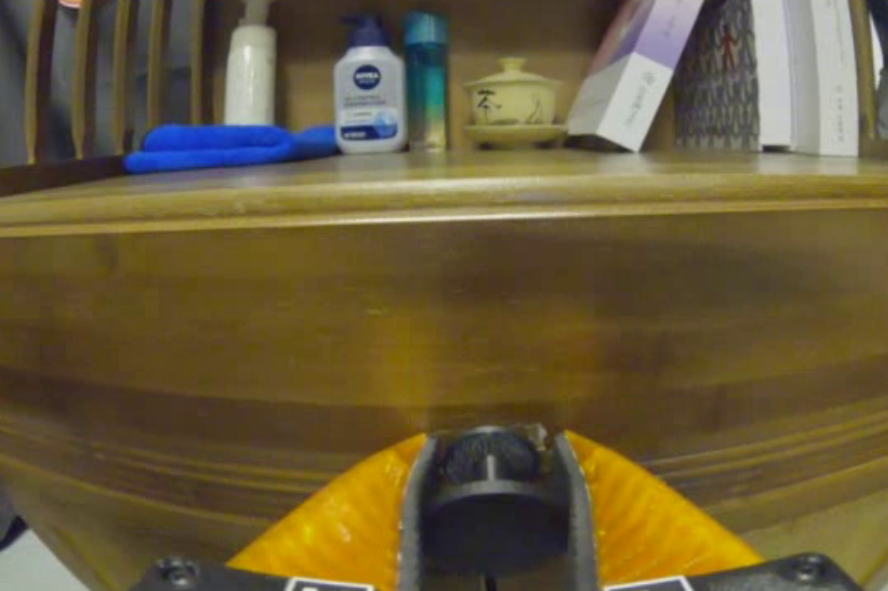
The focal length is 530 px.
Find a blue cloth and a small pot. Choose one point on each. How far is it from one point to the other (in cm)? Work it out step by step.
Blue cloth: at (184, 146), depth: about 32.8 cm
Small pot: at (507, 96), depth: about 39.8 cm
Gap across the image: about 23.8 cm
Depth gap = 39.8 - 32.8 = 7.0 cm
Distance = sqrt(gap across the image^2 + depth gap^2) = sqrt(23.8^2 + 7.0^2) = 24.8 cm
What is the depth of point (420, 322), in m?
0.13
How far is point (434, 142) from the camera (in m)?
0.46
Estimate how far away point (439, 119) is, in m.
0.46
